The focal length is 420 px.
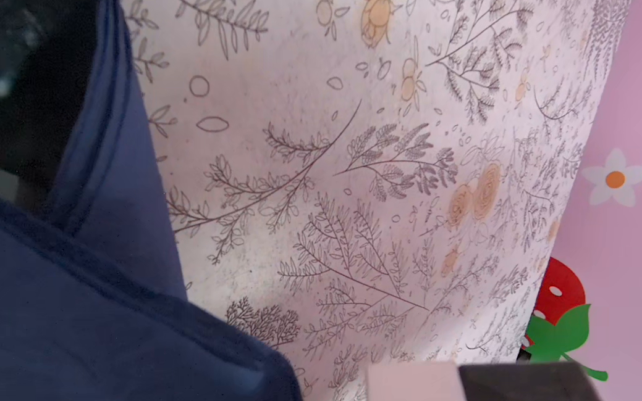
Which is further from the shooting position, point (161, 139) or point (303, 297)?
point (303, 297)

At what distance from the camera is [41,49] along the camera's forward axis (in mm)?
82

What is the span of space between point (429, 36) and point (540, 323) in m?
0.502

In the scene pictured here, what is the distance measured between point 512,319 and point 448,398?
43.6 cm

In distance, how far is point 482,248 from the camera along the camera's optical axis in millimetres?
330

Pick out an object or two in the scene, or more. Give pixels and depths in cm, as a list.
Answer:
- utensils (8, 76): 8.0 cm

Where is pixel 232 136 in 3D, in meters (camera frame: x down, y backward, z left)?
(-0.019, -0.135, 0.029)

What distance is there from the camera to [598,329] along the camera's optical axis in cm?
52.7

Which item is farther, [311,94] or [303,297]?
[303,297]

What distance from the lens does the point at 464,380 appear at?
8.5cm

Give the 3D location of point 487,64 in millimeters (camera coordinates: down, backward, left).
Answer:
(-72, -255, -95)

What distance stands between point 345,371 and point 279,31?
0.549 feet

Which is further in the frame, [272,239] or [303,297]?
[303,297]

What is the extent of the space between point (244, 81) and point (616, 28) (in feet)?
1.466

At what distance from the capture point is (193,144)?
12.5 centimetres

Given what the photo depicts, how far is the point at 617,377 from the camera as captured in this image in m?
0.515

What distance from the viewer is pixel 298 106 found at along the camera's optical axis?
0.153m

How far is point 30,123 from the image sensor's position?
0.279ft
